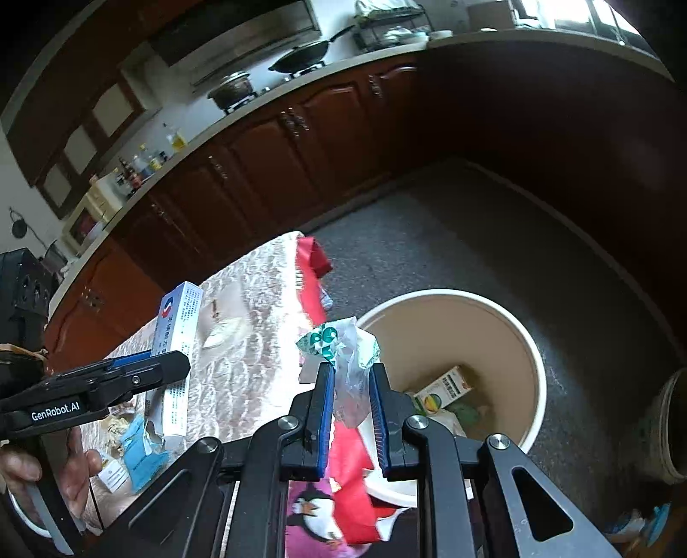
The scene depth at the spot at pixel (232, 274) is seventeen inches.
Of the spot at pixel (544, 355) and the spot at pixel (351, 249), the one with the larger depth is the spot at pixel (351, 249).
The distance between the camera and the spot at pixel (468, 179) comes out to forty-nine inches.
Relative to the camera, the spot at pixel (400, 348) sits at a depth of sixteen inches.
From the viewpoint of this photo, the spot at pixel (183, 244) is fifty inches away.
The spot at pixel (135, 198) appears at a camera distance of thirty-nine inches.
